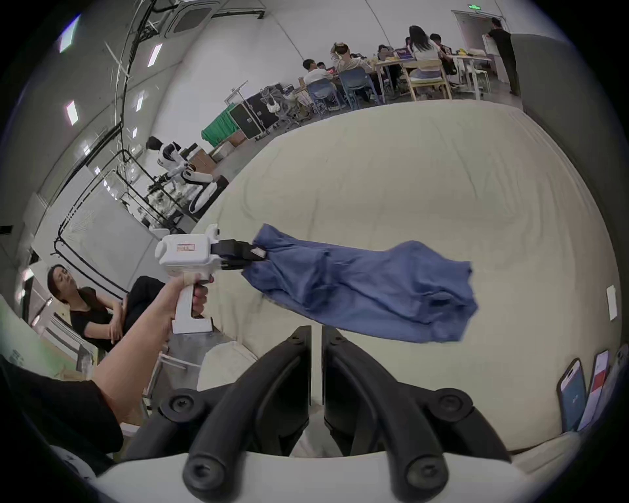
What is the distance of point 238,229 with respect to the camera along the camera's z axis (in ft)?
2.370

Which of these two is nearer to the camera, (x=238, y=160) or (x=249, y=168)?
(x=249, y=168)

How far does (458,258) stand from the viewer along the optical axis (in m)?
0.277

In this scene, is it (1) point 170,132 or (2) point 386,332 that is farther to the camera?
(1) point 170,132

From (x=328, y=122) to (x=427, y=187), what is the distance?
3.397ft

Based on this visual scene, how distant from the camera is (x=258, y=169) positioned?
1096 millimetres

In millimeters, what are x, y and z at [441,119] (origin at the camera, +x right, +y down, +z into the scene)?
(567, -592, 562)

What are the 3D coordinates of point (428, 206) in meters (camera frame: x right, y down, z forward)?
(0.264, -0.105, 0.371)

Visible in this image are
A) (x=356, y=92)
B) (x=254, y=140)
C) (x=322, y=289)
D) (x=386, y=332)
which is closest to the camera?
(x=386, y=332)

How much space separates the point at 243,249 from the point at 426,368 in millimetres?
386

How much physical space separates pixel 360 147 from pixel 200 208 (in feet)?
7.887

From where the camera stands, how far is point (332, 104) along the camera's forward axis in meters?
3.117

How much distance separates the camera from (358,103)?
2.916 metres

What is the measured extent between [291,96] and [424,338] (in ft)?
14.732

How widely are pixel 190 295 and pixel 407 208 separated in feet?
1.626

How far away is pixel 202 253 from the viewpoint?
0.304 m

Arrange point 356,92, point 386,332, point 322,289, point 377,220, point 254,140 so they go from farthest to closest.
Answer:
point 254,140 → point 356,92 → point 377,220 → point 322,289 → point 386,332

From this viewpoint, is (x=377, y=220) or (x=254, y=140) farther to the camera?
(x=254, y=140)

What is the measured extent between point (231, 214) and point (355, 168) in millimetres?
621

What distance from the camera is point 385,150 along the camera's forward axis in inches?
22.81

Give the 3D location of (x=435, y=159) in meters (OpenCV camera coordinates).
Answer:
(0.367, -0.281, 0.444)

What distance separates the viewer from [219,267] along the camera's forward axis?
0.349 meters

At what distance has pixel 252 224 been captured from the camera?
683 millimetres
